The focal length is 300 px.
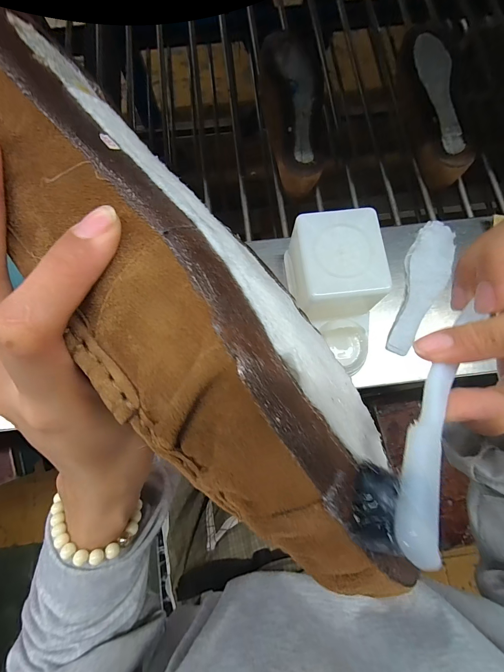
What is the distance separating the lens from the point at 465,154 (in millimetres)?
478

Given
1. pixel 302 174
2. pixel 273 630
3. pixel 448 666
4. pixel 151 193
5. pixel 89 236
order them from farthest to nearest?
pixel 302 174, pixel 273 630, pixel 448 666, pixel 151 193, pixel 89 236

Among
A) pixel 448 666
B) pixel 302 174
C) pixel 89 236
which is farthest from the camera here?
pixel 302 174

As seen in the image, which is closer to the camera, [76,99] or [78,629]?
[76,99]

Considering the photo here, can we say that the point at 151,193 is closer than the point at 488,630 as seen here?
Yes

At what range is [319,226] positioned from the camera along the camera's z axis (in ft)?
1.118

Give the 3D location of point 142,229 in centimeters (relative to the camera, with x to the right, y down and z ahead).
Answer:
(-3.7, -3.6, 10.0)

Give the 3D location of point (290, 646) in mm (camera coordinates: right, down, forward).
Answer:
(25, 199, 190)

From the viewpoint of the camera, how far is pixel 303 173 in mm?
468

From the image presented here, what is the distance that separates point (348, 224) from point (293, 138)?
0.239 m

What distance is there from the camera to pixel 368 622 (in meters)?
0.218

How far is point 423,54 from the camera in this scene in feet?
1.636

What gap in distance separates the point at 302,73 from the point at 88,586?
2.252 ft

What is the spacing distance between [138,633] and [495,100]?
0.931 m

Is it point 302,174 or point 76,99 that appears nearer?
point 76,99

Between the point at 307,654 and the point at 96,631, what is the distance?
0.451 ft

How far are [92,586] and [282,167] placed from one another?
1.771 ft

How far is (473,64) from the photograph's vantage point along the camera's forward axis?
0.571 m

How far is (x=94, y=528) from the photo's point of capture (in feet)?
0.524

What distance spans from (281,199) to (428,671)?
55.7 cm

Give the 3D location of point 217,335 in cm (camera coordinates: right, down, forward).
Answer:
(-1.0, 0.0, 8.3)

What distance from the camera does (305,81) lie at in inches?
19.08

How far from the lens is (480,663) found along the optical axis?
0.167m
